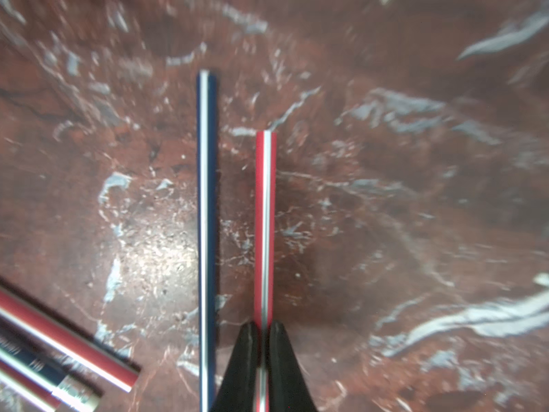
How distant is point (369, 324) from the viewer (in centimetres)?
11.1

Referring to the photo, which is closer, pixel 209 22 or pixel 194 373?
pixel 209 22

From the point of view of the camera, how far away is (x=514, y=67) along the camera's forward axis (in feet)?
0.30

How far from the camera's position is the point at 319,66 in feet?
0.29

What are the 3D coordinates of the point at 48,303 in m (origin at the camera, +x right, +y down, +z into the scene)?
(-0.103, 0.041, 0.099)

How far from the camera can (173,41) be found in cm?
8.3

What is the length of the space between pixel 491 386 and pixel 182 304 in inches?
6.12

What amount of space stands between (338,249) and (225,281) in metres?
0.05

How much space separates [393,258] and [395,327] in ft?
0.11

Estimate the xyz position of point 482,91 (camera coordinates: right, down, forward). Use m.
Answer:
(0.080, -0.041, 0.094)

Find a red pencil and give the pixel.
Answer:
(265,214)

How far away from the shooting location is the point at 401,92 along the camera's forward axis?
9.2 cm

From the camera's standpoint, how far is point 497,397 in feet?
0.41

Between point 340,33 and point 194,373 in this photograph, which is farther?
point 194,373

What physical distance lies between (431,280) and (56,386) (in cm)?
17.6

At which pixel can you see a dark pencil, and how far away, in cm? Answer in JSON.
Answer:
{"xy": [206, 214], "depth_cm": 9.1}

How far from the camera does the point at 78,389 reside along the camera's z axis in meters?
0.10

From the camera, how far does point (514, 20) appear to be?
0.09 meters
